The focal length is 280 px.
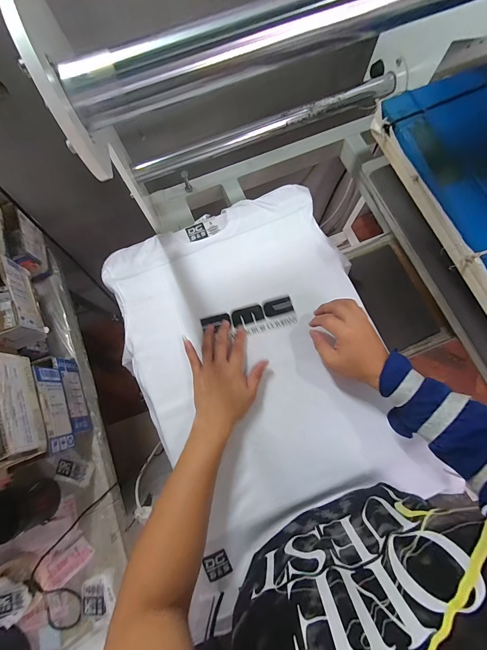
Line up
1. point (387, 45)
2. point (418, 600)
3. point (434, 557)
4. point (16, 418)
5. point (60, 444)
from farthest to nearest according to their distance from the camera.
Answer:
point (387, 45) → point (60, 444) → point (16, 418) → point (434, 557) → point (418, 600)

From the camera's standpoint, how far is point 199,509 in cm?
36.2

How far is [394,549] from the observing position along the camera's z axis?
254 mm

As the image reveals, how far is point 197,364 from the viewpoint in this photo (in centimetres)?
48.0

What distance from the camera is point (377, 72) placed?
2.005 ft

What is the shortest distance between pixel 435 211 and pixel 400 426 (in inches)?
13.45

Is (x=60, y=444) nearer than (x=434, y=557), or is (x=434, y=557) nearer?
(x=434, y=557)

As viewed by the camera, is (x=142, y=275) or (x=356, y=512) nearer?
(x=356, y=512)

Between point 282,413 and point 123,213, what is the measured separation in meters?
0.72

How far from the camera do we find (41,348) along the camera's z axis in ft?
2.05

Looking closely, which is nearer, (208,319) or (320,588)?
(320,588)

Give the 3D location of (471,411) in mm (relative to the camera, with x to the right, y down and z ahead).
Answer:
(284, 107, 353)

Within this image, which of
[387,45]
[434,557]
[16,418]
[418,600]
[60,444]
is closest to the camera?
[418,600]

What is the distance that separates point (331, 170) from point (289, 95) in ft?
1.46

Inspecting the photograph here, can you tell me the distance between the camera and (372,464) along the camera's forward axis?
0.46 meters

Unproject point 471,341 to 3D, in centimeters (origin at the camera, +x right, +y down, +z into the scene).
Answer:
(41.6, 3.0, 51.7)

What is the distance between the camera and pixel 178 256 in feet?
1.82

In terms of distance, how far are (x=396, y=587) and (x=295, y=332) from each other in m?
0.34

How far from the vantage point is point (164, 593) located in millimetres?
305

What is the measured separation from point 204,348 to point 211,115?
59.8 cm

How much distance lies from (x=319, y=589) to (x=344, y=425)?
10.00 inches

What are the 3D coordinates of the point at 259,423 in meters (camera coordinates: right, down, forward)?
(0.026, 0.165, 0.475)

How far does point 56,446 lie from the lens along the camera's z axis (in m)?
0.47
